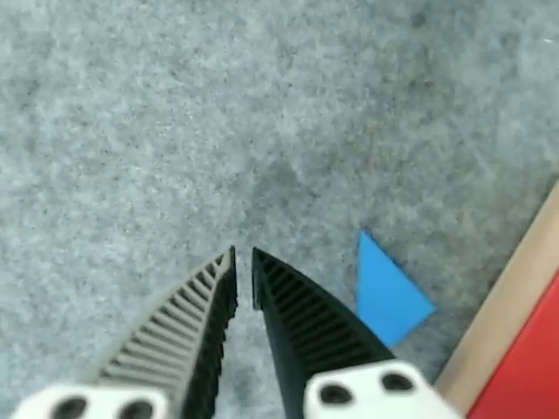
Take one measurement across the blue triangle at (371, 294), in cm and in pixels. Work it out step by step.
Real span ≈ 2.0 cm
Endpoints: (356, 309), (399, 269)
Span in pixels = √((399 - 356)² + (309 - 269)²) = 59 px
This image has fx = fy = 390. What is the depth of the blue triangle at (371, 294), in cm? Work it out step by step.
Depth = focal length × real span / span in pixels = 390 × 2.0 / 59 = 13.2 cm
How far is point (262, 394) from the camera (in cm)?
14.2
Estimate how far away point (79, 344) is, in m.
0.141
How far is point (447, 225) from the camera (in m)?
0.134
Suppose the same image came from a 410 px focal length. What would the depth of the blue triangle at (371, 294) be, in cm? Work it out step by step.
Depth = focal length × real span / span in pixels = 410 × 2.0 / 59 = 13.9 cm
